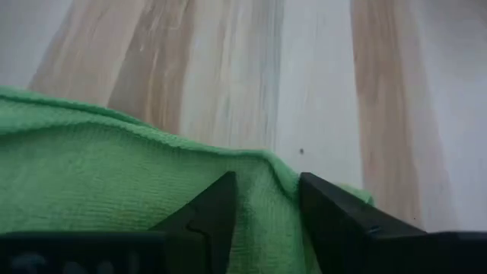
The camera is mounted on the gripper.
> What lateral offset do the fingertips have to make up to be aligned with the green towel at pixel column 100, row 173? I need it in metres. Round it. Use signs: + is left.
0.07
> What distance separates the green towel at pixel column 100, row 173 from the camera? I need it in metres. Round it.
0.11
